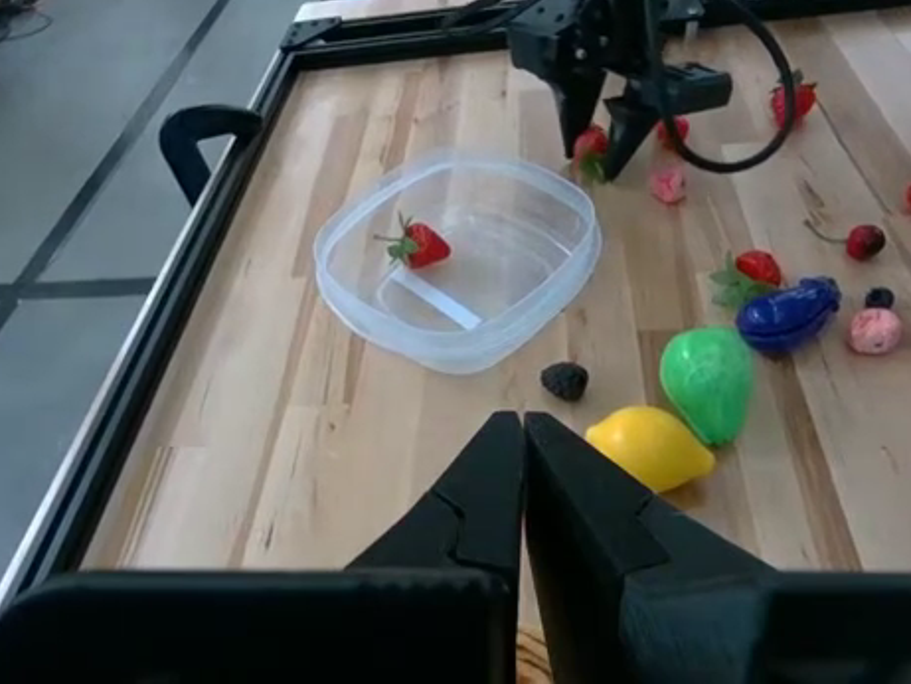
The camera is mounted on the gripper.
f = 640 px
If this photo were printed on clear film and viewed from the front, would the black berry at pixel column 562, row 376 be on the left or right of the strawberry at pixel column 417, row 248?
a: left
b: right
b
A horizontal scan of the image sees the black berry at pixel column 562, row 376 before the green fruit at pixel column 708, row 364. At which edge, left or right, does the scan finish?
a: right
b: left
a
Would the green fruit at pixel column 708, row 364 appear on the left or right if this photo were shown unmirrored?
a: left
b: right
b
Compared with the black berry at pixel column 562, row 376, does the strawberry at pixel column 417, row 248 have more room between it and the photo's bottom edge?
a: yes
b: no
a
